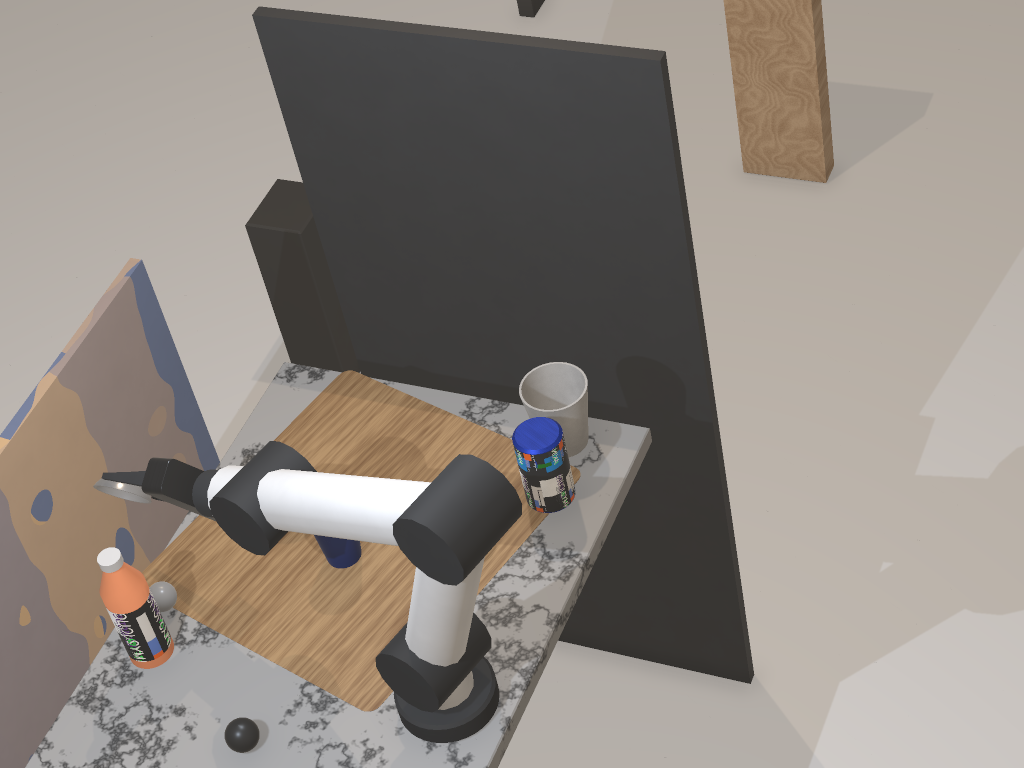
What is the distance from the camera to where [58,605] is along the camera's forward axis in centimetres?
303.1

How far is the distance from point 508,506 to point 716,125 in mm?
2482

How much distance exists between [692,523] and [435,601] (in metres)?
1.011

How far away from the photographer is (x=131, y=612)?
266.4cm

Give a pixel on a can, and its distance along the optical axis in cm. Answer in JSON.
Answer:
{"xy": [544, 464], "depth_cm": 274.4}

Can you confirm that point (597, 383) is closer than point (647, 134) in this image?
No

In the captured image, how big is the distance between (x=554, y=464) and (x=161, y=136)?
7.974 feet

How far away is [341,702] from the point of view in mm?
2652

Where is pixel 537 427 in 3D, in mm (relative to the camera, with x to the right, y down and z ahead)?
(33, 56, 2758)

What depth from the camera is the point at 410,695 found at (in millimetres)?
2547

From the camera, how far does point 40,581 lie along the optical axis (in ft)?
9.779

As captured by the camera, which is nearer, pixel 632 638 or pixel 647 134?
pixel 647 134

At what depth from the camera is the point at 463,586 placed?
2344 mm

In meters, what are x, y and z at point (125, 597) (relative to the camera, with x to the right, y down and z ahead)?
(-0.478, 0.264, 2.648)

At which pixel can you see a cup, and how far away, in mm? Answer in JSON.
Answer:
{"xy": [559, 400], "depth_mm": 2898}

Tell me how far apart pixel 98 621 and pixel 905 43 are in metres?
2.416

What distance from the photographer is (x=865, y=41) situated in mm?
4736

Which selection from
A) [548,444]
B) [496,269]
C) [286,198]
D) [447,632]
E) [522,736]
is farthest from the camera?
[286,198]

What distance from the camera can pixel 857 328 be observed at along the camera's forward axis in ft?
13.490
